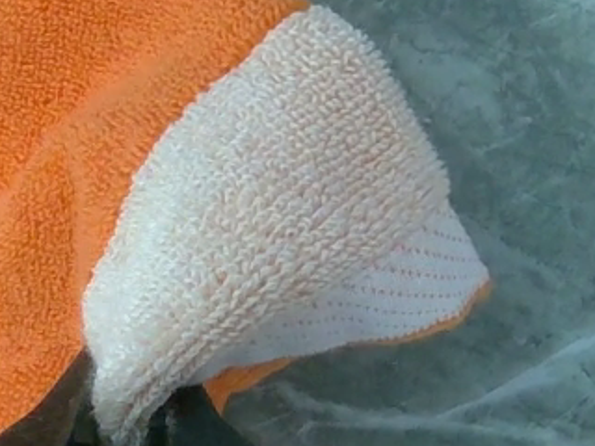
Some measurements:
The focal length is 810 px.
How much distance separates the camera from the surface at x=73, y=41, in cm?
Roughly 14.8cm.
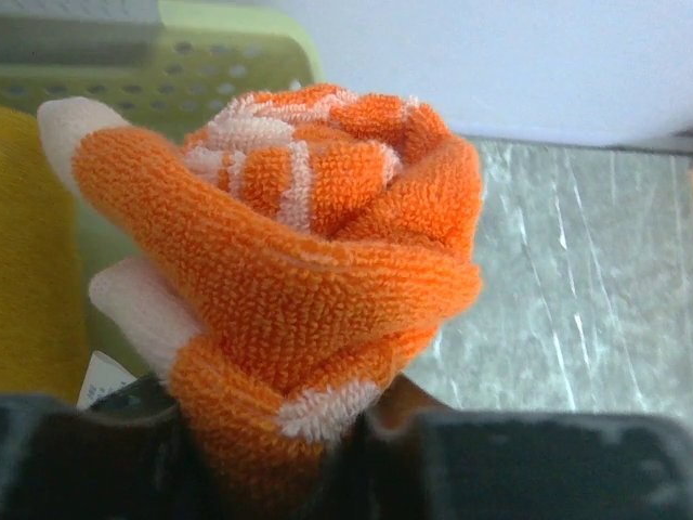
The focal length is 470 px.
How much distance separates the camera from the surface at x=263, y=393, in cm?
Roughly 7.5cm.
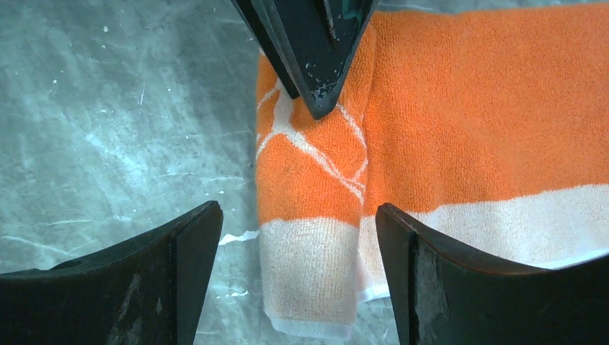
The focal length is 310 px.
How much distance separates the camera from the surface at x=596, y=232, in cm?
Roughly 20.9cm.
